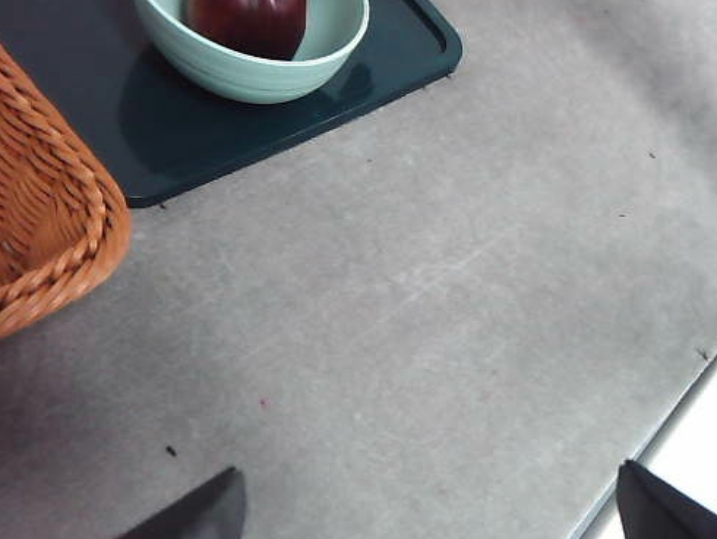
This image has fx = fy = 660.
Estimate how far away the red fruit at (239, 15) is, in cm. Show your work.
Physical size ≈ 6.1 cm
Edges: (186, 15), (305, 15)
Size in pixels = 305 - 186 = 119 px
Distance from the camera = focal length × physical size / size in pixels = 660 × 6.1 / 119 = 33.8 cm
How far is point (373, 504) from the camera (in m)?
0.30
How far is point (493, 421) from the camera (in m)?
0.35
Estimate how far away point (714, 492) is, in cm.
37.8
